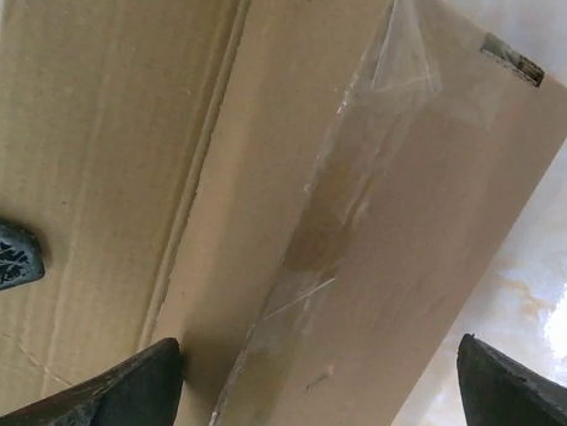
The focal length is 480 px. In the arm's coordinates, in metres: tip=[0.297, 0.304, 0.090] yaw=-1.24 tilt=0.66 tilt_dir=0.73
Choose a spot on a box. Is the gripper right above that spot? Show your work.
Box: pixel (265, 205)
Where the gripper would land: (322, 347)
Offset right in the picture ≈ -0.007 m
Offset up in the picture ≈ 0.046 m
Picture right, in the arm's axes = (cos(yaw), sin(yaw)) = (cos(-1.24), sin(-1.24)) = (0.325, -0.946)
Picture up, in the arm's axes = (-sin(yaw), cos(yaw)) = (0.946, 0.325)
Move = offset right × picture right + offset up × picture up = -0.007 × (0.325, -0.946) + 0.046 × (0.946, 0.325) = (0.041, 0.022) m
Target = tip + move = (0.297, 0.304) + (0.041, 0.022) = (0.338, 0.326) m
Distance to move = √(0.041² + 0.022²) = 0.047 m
Lined up (within 0.02 m)? 0.047 ≥ 0.02, so no
